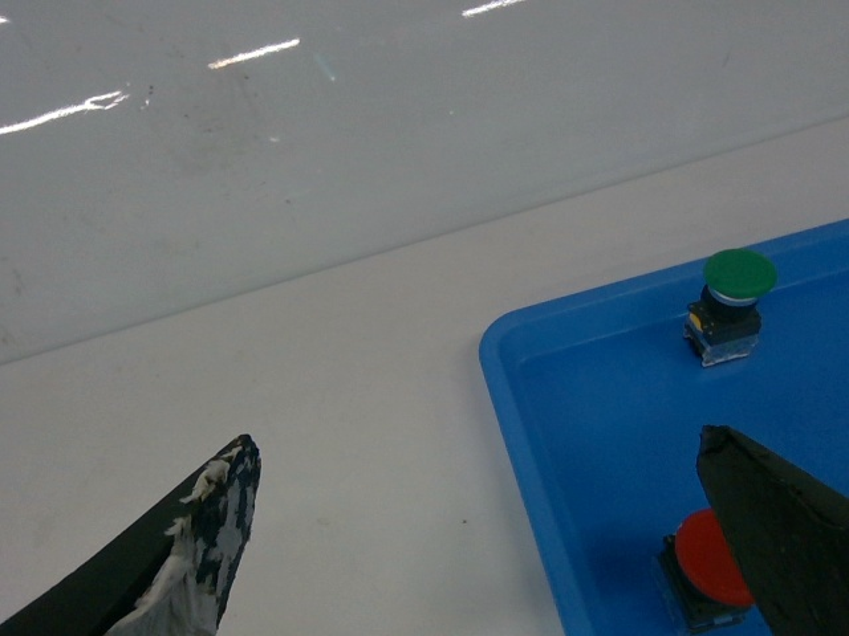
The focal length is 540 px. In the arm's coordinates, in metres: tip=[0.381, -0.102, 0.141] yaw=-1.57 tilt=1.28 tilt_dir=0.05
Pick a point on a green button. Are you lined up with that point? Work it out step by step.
Green button: pixel (739, 274)
Spot straight below the gripper: below the picture
Gap right in the picture ~ 0.147 m
Gap up in the picture ~ 0.182 m
Picture right, in the arm's axes = (cos(yaw), sin(yaw)) = (cos(-1.57), sin(-1.57)) = (0.001, -1.000)
Picture up, in the arm's axes = (-sin(yaw), cos(yaw)) = (1.000, 0.001)
Move = gap right * picture right + gap up * picture up = 0.147 * (0.001, -1.000) + 0.182 * (1.000, 0.001) = (0.182, -0.147) m
New position = tip + move = (0.381, -0.102) + (0.182, -0.147) = (0.563, -0.249) m
Distance to move = sqrt(0.182**2 + (-0.147)**2) = 0.234 m
Lined up (within 0.02 m)? 0.234 >= 0.02, so no
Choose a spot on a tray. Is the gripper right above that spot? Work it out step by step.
Tray: pixel (597, 399)
Spot straight below the gripper: below the picture
Gap right in the picture ~ 0.063 m
Gap up in the picture ~ 0.158 m
Picture right, in the arm's axes = (cos(yaw), sin(yaw)) = (cos(-1.57), sin(-1.57)) = (0.001, -1.000)
Picture up, in the arm's axes = (-sin(yaw), cos(yaw)) = (1.000, 0.001)
Move = gap right * picture right + gap up * picture up = 0.063 * (0.001, -1.000) + 0.158 * (1.000, 0.001) = (0.158, -0.063) m
New position = tip + move = (0.381, -0.102) + (0.158, -0.063) = (0.539, -0.165) m
Distance to move = sqrt(0.158**2 + (-0.063)**2) = 0.170 m
Lined up (within 0.02 m)? 0.170 >= 0.02, so no
